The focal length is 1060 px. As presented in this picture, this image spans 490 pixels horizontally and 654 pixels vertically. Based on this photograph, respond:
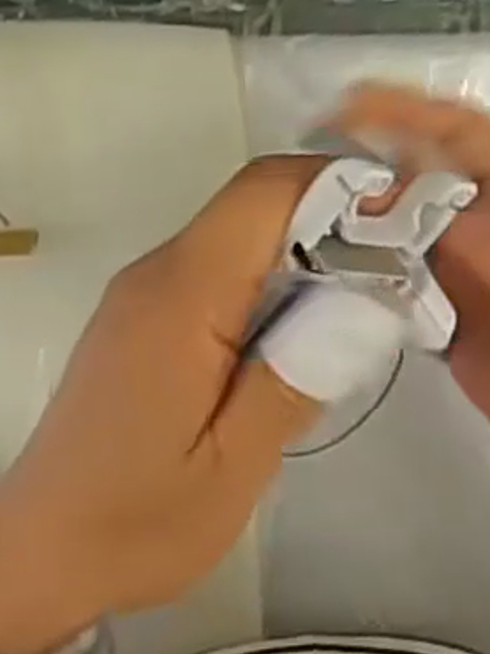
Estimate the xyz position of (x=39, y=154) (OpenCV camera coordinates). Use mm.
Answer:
(-91, -76, 462)

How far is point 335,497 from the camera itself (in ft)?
1.649

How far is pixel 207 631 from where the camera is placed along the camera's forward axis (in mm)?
491

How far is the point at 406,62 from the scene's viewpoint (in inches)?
18.73

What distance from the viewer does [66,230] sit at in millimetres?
466

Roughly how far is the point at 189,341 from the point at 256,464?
3.3 centimetres

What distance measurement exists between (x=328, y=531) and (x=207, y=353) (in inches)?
10.78

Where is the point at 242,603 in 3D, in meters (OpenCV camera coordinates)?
(-0.002, 0.123, 0.496)

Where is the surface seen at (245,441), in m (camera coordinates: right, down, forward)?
(0.000, 0.026, 0.249)

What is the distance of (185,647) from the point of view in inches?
19.08

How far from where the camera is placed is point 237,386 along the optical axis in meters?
0.245

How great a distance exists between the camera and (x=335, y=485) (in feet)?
1.650

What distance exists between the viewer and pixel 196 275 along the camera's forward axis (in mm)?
250

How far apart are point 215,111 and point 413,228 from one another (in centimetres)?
22.3

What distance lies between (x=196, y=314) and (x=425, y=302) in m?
0.078

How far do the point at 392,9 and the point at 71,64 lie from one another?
0.147 metres

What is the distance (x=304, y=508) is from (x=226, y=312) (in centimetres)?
26.8

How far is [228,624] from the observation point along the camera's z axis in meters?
0.494
